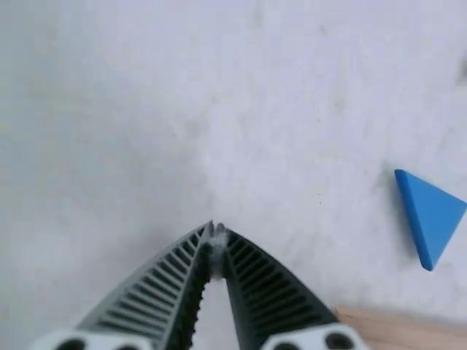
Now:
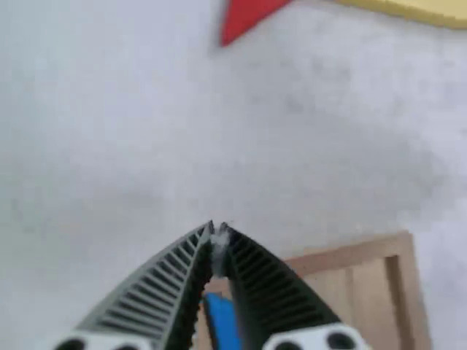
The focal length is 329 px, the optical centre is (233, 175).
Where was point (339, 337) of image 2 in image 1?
on the gripper
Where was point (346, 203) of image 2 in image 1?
out of view
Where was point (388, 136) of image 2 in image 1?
out of view
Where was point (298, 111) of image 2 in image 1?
out of view
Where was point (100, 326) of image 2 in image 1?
on the gripper
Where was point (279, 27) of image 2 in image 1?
out of view
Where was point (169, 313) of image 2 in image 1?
on the gripper
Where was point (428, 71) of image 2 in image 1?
out of view
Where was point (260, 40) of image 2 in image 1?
out of view
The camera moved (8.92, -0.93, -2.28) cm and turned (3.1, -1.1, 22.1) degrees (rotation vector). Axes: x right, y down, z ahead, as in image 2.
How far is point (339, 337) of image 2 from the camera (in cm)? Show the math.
Match in image 1: it moves with the camera, so can't triangulate
Depth by eye: about 7.4 cm
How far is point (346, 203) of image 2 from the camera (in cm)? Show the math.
Match in image 1: out of view, so can't triangulate
Depth by eye: about 17.7 cm
